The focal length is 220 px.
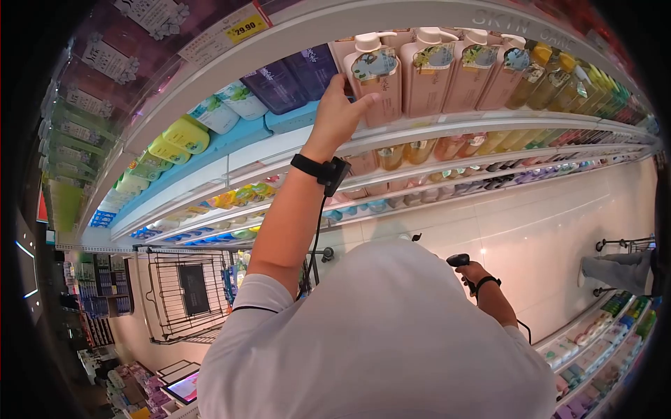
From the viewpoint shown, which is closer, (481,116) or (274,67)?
(274,67)

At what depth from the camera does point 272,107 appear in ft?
1.24

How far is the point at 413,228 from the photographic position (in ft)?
4.51

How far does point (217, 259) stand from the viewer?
106.2 cm

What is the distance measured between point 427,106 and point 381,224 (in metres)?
1.10

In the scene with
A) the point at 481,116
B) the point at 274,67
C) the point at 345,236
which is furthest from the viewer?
the point at 345,236

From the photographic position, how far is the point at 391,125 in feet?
1.26

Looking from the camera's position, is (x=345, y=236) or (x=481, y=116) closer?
(x=481, y=116)

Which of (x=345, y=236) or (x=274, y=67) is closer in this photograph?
(x=274, y=67)

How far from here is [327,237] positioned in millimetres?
1401

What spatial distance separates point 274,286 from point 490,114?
20.75 inches

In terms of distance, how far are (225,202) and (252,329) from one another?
25.67 inches

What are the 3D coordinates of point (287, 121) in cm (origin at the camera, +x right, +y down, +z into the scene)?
(-12.5, -21.0, 41.7)

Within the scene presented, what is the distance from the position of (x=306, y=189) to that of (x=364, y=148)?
195 millimetres

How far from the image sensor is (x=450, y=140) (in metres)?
0.53

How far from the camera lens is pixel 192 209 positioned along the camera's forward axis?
0.75m

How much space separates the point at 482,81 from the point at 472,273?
0.49 metres

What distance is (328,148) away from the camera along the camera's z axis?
11.89 inches

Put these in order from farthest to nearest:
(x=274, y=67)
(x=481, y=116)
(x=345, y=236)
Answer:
(x=345, y=236)
(x=481, y=116)
(x=274, y=67)

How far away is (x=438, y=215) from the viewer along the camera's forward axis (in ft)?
4.31

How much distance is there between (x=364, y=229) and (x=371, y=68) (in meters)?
1.19

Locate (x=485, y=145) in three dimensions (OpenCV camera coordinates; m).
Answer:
(0.455, -0.239, 0.556)

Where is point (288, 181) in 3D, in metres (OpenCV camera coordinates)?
(-0.083, -0.056, 0.306)
